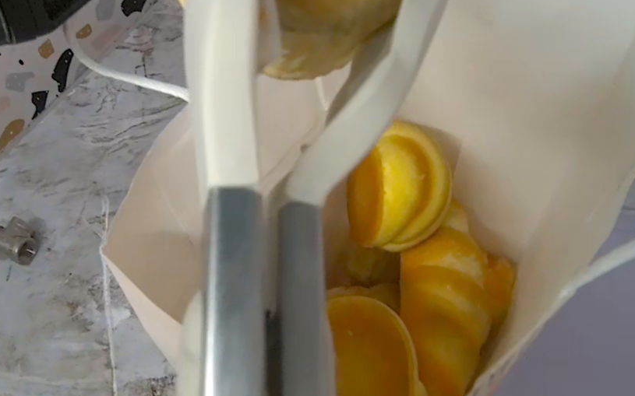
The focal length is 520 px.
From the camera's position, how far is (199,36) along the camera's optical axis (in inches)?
2.86

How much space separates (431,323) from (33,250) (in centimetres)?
40.8

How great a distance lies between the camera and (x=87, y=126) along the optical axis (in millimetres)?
590

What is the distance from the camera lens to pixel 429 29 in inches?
4.08

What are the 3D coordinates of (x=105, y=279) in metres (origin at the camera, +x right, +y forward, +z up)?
(-0.202, 0.470, -0.073)

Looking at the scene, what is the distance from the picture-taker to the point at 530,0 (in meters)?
0.240

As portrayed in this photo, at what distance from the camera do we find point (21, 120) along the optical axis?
0.661 metres

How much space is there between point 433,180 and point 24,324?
388 millimetres

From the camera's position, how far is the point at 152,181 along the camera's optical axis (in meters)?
0.195

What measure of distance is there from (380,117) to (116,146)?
1.746 feet

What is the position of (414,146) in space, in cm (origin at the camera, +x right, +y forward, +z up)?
(4.7, 27.9, 2.4)

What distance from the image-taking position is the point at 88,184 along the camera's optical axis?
0.538m

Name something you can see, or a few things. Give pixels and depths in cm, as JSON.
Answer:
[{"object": "small metal fitting", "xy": [13, 240], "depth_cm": 47.7}]

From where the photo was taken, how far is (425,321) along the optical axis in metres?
0.271

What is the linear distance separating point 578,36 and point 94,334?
1.333 ft
